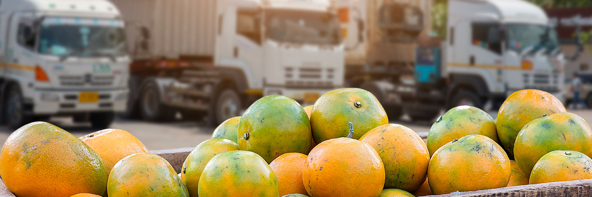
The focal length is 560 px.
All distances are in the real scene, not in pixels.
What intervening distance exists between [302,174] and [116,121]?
45.5 feet

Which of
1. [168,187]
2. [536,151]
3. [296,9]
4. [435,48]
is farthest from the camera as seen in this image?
[435,48]

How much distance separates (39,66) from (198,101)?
3.62 metres

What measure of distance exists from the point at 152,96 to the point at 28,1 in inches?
167

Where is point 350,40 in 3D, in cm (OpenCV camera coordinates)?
(134, -144, 1395)

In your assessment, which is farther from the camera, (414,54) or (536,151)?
(414,54)

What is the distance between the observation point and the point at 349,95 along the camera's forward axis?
7.63 feet

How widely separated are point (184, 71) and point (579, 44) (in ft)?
32.8

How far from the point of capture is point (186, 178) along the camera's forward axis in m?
2.06

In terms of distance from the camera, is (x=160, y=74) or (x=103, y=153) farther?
(x=160, y=74)

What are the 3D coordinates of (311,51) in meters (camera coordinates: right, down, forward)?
(0.32, -0.95, 11.43)

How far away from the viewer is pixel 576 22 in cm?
2475

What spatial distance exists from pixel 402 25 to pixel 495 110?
126 inches

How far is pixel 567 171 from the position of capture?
2043mm

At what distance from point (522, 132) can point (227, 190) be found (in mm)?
1264

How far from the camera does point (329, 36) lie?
1148 centimetres

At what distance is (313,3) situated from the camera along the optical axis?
439 inches

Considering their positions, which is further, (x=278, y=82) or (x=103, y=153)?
(x=278, y=82)

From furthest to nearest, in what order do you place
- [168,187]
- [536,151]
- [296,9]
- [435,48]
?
[435,48]
[296,9]
[536,151]
[168,187]

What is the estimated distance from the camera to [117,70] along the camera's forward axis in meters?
12.1

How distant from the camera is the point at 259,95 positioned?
1174 centimetres

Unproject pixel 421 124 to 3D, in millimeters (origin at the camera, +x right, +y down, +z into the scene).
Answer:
(3352, 685, 15031)

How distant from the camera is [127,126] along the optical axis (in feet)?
45.0
